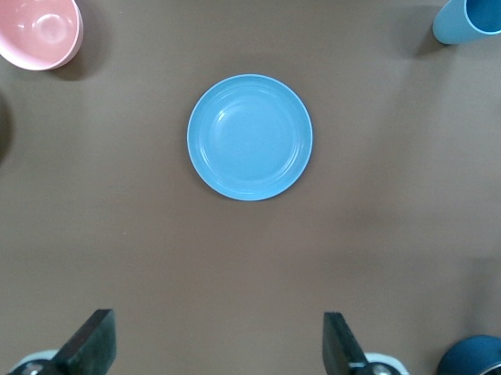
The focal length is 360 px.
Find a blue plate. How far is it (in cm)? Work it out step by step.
Pixel: (250, 131)
Edge pixels: (249, 74), (249, 199)
Apparent size = 199 - 74 = 125 px
Real size: about 20.0 cm
Distance = focal length * real size / apparent size = 360 * 20.0 / 125 = 57.6 cm
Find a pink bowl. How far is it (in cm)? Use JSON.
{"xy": [33, 16], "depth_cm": 54.0}
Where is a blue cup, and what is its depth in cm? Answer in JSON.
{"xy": [486, 7], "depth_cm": 51.3}
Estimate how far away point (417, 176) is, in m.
0.594
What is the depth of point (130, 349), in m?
0.649
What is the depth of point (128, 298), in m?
0.633
